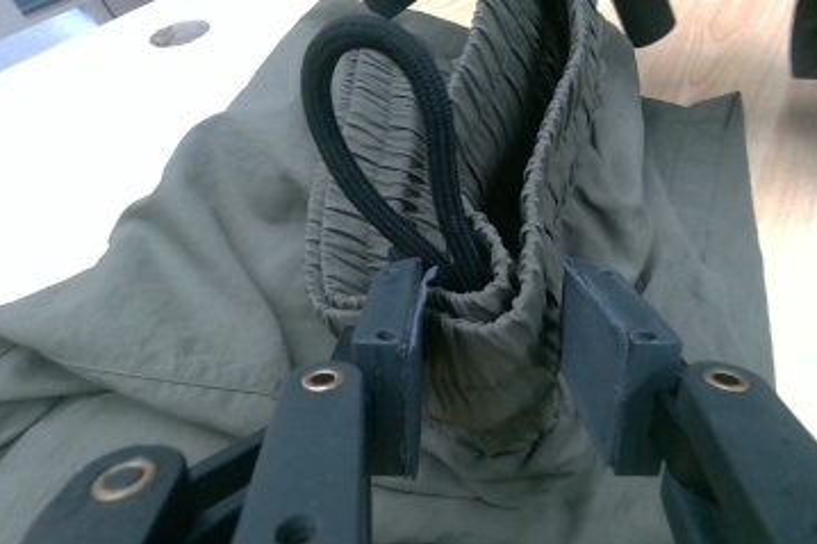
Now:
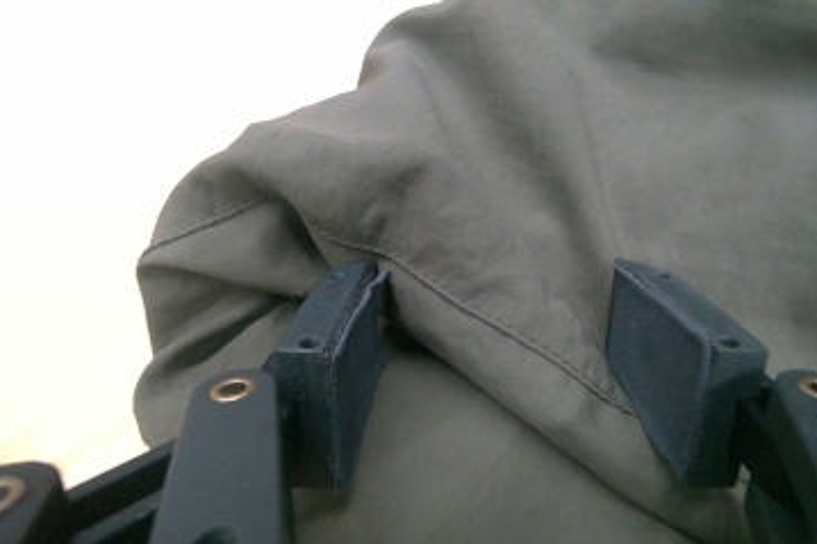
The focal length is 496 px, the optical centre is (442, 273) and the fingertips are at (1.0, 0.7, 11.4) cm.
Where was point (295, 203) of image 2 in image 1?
[40, 347]
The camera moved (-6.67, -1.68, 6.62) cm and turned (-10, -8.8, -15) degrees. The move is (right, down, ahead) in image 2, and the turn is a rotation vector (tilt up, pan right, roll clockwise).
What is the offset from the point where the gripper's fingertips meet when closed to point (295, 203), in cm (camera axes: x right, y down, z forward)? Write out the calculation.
Same point in image 1: (40, 347)
Lens distortion: small
With the camera's turn undone = (40, 347) rotated by (10, 8.8, 15) degrees = (156, 171)
Parallax in x = 156 - 295 = -139 px
Pixels from centre = 156 - 442 = -286 px
Depth = (focal length * move right - pixels from centre * move ahead) / parallax = (496 * (-6.67) - (-286) * 6.62) / (-139) = (-3308.32 - (-1893.32)) / (-139) = -1415 / (-139) = 10.2 cm
Right of the camera = (x - centre x) * depth / focal length = (295 - 442) * 10.2 / 496 = -3.0 cm
Down from the camera = (y - centre y) * depth / focal length = (203 - 273) * 10.2 / 496 = -1.4 cm
Offset = (right, down, depth) - fingertips = (-3.0, -1.4, 10.2) - (1.0, 0.7, 11.4) = (-4.0, -2.1, -1.2) cm
Between the fingers? no
